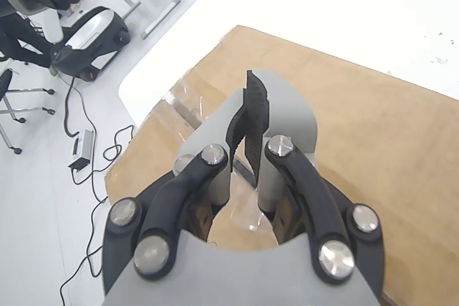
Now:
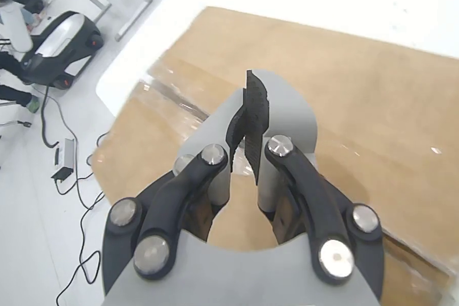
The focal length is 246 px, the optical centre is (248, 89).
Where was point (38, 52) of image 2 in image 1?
[68, 44]
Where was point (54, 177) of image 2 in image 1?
[71, 166]
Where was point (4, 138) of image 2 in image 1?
[28, 123]
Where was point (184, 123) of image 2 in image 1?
hidden
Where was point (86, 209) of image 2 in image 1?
[98, 202]
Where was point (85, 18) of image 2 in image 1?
[114, 14]
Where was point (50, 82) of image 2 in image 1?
[76, 74]
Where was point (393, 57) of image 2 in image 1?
[451, 116]
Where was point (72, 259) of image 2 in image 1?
[80, 250]
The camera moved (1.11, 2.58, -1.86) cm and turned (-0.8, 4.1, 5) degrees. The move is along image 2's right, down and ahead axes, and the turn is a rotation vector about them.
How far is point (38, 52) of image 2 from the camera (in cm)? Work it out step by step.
In image 1: (68, 44)
Lens distortion: too large to triangulate
Estimated depth ≈ 187.0 cm
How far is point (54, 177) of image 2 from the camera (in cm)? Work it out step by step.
In image 1: (71, 166)
Lens distortion: too large to triangulate
Estimated depth ≈ 149.3 cm
